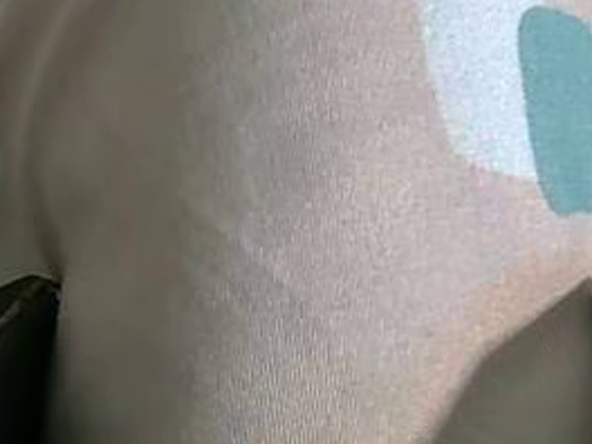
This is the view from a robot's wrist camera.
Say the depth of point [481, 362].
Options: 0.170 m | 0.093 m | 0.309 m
0.093 m
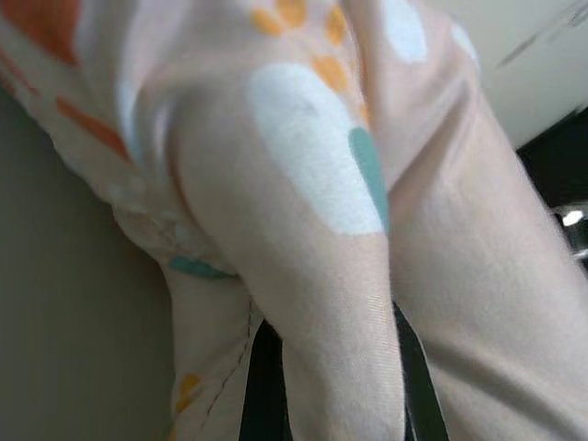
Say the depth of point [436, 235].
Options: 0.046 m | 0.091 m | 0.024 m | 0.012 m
0.091 m
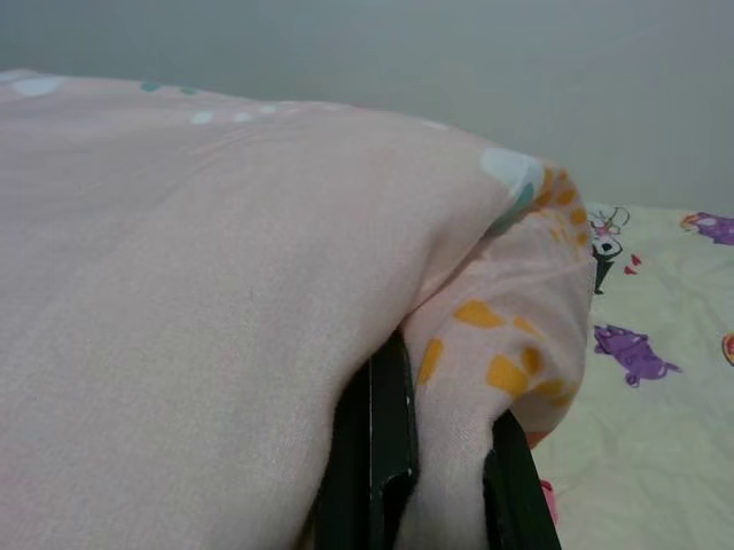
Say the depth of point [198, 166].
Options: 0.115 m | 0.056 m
0.115 m
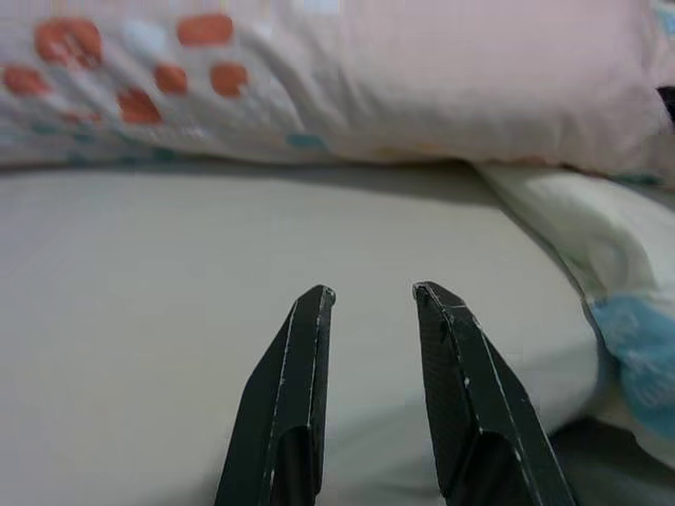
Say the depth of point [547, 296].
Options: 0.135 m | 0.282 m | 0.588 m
0.282 m
